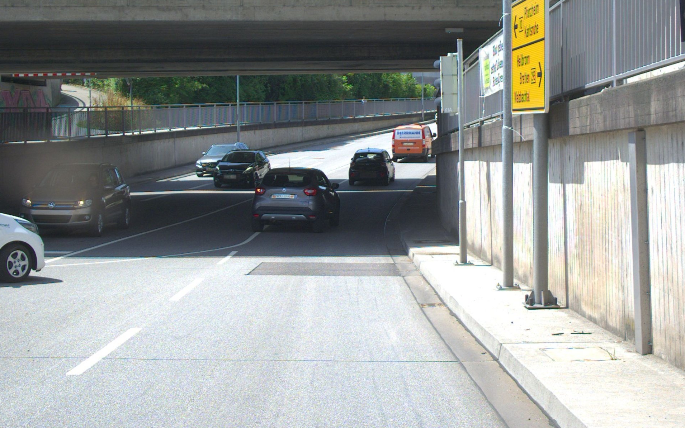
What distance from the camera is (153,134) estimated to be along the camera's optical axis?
56582 mm

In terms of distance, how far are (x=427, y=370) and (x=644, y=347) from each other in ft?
5.93

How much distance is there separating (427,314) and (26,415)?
713cm

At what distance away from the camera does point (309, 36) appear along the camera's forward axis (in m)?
33.2

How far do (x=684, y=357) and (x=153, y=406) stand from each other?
385cm

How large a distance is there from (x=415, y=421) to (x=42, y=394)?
9.27ft

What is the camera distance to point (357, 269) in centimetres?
2076

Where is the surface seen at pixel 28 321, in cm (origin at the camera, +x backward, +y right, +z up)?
(-1352, -345, -117)

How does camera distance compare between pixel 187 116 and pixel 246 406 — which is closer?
pixel 246 406

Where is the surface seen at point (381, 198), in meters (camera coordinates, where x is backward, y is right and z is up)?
(-43.46, 1.37, 0.54)

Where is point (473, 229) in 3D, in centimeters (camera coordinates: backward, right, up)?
(-2376, 253, -30)

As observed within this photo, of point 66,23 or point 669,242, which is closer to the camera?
point 669,242

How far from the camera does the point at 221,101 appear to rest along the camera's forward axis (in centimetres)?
7640

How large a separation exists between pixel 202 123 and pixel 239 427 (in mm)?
57365

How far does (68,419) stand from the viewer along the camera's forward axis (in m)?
8.04

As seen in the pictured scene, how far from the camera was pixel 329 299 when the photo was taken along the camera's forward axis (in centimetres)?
1606

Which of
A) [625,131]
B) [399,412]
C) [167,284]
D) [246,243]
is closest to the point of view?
[399,412]

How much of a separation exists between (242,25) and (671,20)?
67.1 ft

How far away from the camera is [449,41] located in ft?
120

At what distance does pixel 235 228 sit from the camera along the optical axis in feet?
101

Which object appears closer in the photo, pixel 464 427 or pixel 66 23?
pixel 464 427

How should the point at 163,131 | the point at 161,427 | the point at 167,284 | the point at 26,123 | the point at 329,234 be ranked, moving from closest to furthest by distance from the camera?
the point at 161,427, the point at 167,284, the point at 329,234, the point at 26,123, the point at 163,131

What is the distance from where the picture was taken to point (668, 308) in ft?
30.6
